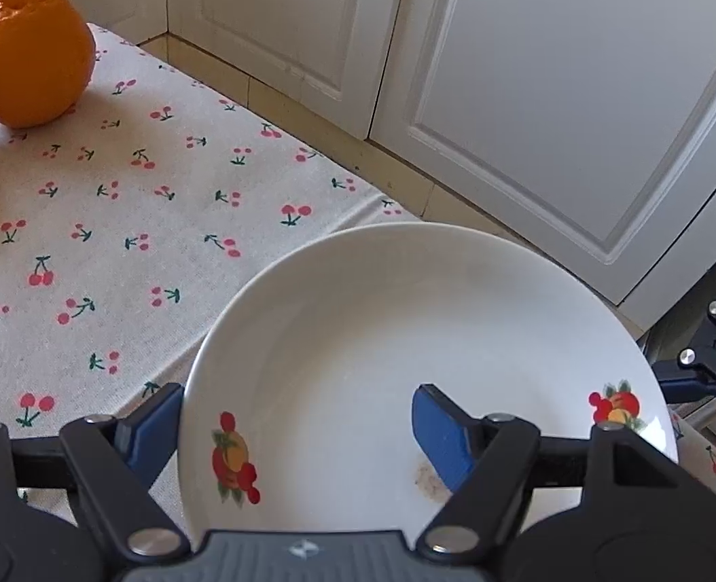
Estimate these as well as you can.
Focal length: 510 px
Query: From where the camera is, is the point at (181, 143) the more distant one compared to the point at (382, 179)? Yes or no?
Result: no
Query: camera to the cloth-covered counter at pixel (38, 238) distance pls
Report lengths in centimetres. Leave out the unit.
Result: 20.4
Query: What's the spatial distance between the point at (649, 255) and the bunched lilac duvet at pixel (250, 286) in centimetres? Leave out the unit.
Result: not visible
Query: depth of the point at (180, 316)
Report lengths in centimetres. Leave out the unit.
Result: 19.8
